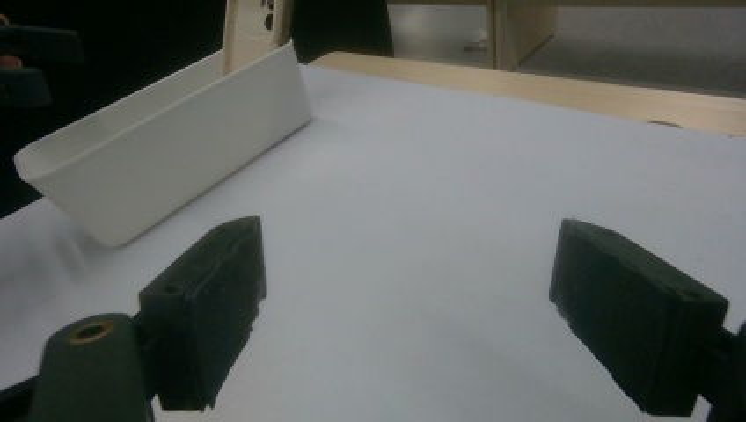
| closest between the case at pixel (255, 27) and the bin at pixel (176, 150) | the bin |
| the bin at pixel (176, 150) span | 0.256 m |
| the bin at pixel (176, 150) / the case at pixel (255, 27) distance | 0.173 m |
